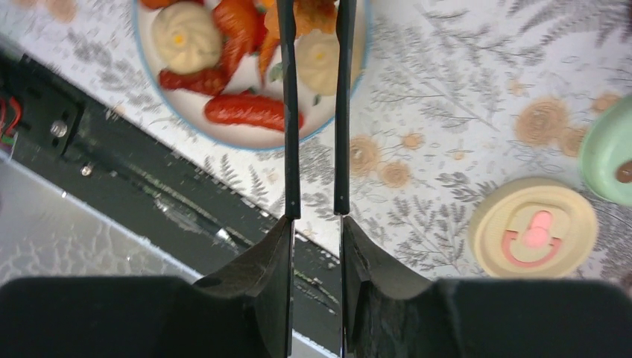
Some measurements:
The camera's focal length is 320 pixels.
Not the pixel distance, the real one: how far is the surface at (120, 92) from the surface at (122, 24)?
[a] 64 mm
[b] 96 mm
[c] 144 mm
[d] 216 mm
[a]
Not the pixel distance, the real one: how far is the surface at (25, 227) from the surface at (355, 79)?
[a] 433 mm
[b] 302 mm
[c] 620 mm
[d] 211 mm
[a]
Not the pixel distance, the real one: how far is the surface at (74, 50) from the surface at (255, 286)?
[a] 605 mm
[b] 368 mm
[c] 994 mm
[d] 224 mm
[b]
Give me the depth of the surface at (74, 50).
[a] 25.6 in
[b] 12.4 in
[b]
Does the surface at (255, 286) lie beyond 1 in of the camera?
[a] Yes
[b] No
[a]
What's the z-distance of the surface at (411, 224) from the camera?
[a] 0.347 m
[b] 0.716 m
[a]
